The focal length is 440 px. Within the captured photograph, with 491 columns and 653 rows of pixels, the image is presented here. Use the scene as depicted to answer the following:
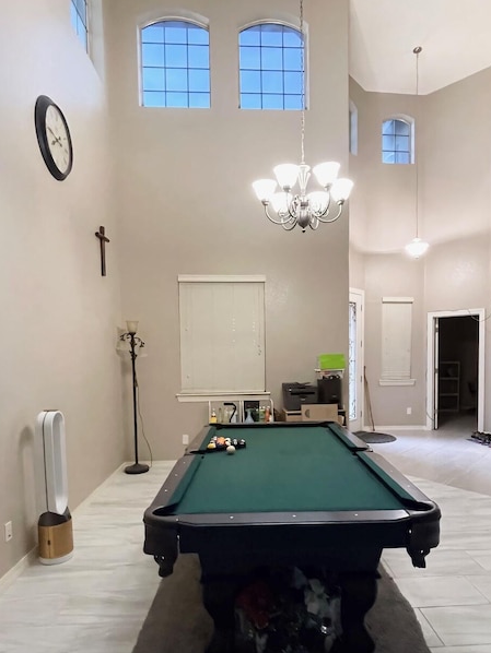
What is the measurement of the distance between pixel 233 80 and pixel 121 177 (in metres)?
1.79

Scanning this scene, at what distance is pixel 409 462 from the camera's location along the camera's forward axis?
5319mm

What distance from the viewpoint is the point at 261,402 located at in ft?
18.0

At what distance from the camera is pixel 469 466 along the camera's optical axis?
511 cm

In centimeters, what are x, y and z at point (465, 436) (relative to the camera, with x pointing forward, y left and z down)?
(683, -356, 180)

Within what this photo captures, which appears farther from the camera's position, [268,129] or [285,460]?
[268,129]

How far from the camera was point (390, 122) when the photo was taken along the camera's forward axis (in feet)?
26.1

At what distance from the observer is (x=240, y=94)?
5.80m

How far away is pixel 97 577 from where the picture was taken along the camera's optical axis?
2671mm

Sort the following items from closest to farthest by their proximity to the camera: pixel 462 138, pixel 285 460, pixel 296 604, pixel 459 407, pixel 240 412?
1. pixel 296 604
2. pixel 285 460
3. pixel 240 412
4. pixel 462 138
5. pixel 459 407

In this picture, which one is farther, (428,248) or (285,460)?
(428,248)

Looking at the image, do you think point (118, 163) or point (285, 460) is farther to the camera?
point (118, 163)

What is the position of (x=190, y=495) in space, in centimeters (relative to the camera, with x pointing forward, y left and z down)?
(194, 25, 78)

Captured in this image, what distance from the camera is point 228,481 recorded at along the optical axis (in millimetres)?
2137

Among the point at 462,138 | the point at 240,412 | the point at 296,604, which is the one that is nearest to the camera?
the point at 296,604

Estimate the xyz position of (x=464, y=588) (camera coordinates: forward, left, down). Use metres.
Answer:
(2.39, -1.29, 1.55)

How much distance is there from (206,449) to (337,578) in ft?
3.94

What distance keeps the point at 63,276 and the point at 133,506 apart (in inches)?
83.3

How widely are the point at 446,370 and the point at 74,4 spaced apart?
9285 millimetres

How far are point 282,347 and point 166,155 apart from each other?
2.73m

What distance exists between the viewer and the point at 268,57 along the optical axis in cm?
590

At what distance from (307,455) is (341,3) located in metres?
5.68

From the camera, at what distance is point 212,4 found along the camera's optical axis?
18.9 feet
